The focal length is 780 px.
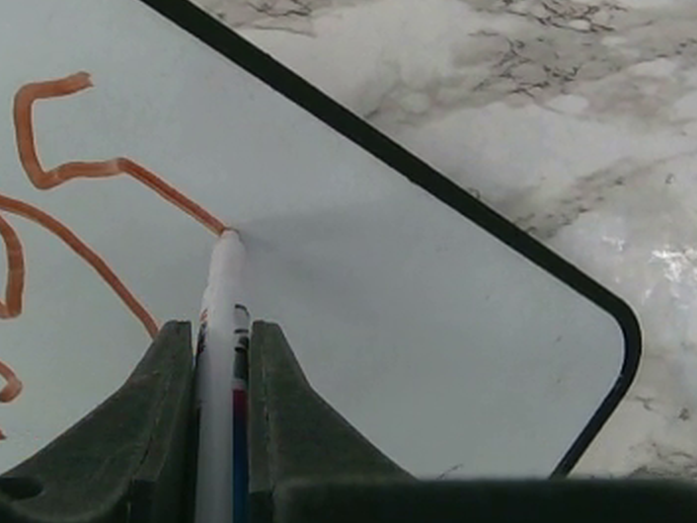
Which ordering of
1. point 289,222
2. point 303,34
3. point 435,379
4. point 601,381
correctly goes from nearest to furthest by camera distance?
point 289,222 → point 435,379 → point 601,381 → point 303,34

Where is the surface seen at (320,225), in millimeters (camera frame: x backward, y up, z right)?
(-196, 9, -7)

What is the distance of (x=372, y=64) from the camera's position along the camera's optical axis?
0.300m

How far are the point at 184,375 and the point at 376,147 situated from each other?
0.096 m

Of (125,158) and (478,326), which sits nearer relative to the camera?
(125,158)

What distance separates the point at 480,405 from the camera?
238mm

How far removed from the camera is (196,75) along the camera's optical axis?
169mm

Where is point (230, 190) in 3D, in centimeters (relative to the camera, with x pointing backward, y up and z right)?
(-18.2, 1.7, -2.8)

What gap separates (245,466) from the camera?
10.8 cm

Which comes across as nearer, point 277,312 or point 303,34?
point 277,312

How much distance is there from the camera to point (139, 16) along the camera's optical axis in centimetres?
16.0

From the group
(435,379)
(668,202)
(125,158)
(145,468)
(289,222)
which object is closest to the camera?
(145,468)

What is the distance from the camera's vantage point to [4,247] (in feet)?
0.539

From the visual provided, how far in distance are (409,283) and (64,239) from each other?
92 millimetres

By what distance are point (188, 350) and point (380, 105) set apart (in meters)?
0.190

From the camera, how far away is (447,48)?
0.294 m

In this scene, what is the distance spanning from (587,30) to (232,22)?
137 millimetres

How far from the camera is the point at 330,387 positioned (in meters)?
0.213

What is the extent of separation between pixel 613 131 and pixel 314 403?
0.692 feet

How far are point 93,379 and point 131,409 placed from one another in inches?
3.60

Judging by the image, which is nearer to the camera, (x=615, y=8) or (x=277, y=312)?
(x=277, y=312)

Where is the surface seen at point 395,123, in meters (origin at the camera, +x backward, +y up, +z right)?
(-0.298, 0.053, 0.017)

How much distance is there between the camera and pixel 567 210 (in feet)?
0.929
